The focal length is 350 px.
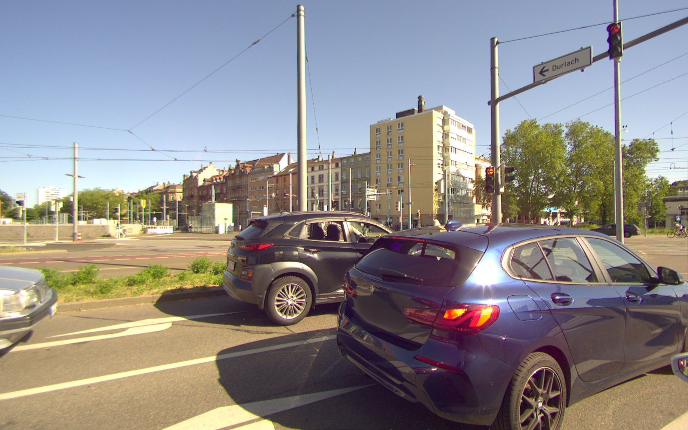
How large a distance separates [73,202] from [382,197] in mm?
57743

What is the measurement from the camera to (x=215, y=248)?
1893cm

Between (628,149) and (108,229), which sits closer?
(108,229)

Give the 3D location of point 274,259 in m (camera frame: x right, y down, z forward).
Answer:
(-0.99, 0.55, 4.85)

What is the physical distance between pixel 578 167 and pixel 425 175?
32053 mm

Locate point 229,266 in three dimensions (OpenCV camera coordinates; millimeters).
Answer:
(-1730, 689, 5227)

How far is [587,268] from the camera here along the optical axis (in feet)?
9.59

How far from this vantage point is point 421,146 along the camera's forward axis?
70.3m

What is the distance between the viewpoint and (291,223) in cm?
511

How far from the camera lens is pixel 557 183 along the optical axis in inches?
2439

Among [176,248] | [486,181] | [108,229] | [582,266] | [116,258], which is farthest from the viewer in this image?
[108,229]

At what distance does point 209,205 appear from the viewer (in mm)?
50128

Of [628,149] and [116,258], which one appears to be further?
[628,149]

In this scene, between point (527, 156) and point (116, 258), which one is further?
point (527, 156)

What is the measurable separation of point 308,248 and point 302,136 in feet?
17.7

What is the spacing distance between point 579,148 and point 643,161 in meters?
16.2

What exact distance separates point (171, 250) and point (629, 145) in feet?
266

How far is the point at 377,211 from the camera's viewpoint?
255ft

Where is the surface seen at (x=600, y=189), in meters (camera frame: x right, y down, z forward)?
(46.47, -4.87, 64.58)

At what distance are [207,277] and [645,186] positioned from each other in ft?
268

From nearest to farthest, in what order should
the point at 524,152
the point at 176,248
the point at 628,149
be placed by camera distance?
1. the point at 176,248
2. the point at 524,152
3. the point at 628,149

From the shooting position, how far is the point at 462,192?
250 feet

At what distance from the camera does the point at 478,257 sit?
95.7 inches
